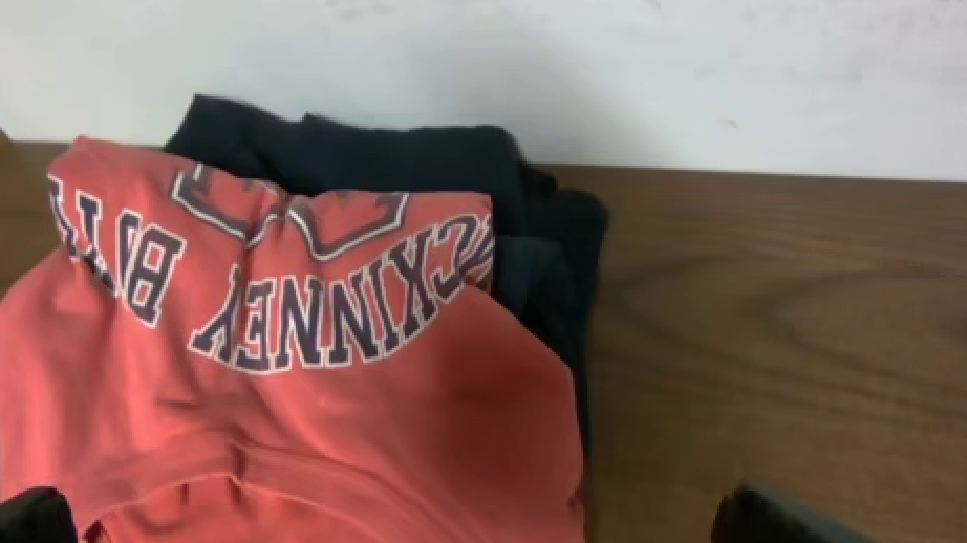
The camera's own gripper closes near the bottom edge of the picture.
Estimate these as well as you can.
How far are you from the black garment at (315, 154)? Measure from the fingertips.
1. 0.184 meters 2. 0.370 meters 3. 0.092 meters 4. 0.742 meters
2
The red-orange t-shirt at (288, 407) on the left side of the tool?
1. No 2. Yes
2
Along the approach direction, how far is the red-orange t-shirt past the fingertips?
1. 0.326 meters 2. 0.093 meters 3. 0.610 meters 4. 0.174 meters
4
